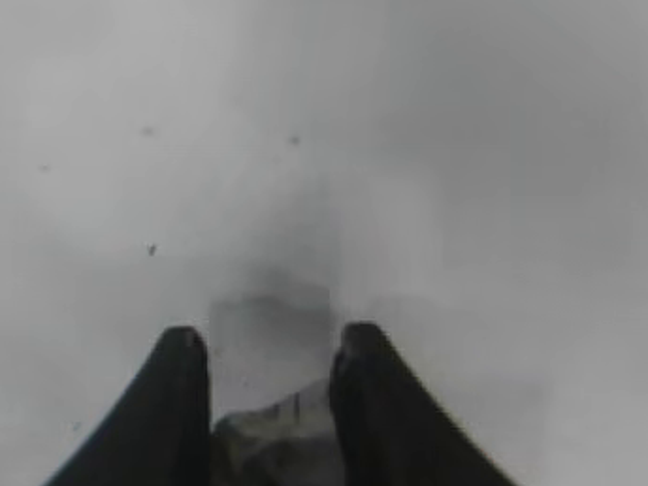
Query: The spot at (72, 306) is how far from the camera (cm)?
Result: Approx. 13 cm.
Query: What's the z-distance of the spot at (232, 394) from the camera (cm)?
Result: Approx. 13 cm.
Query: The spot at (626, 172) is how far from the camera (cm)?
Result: Approx. 12 cm.
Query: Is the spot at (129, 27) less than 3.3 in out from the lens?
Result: No.
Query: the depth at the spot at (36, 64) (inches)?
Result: Approx. 4 in.
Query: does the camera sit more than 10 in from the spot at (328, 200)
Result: No.
